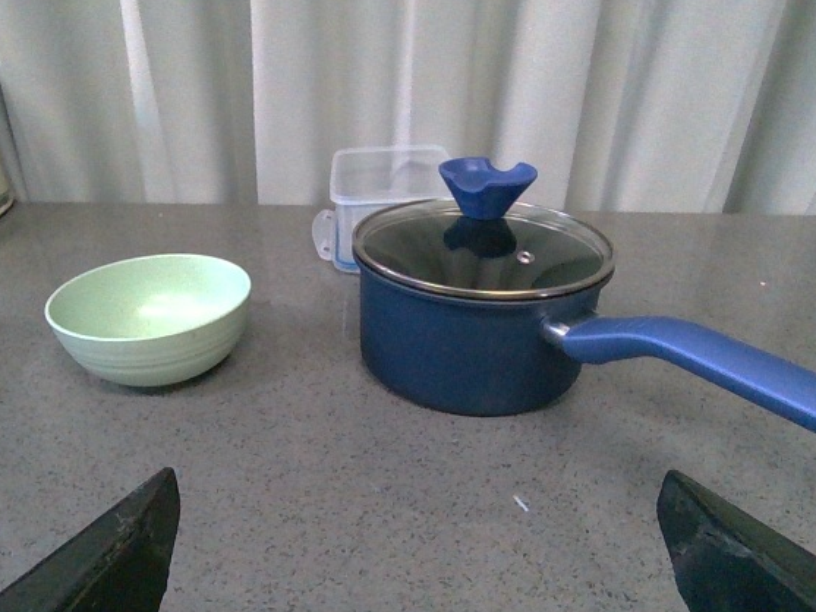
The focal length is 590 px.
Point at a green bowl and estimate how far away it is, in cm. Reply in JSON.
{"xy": [145, 321], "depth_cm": 44.5}
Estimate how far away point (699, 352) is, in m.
0.257
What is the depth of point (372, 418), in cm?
36.6
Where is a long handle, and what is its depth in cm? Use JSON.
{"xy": [777, 384], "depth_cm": 23.4}
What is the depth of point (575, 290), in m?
0.322
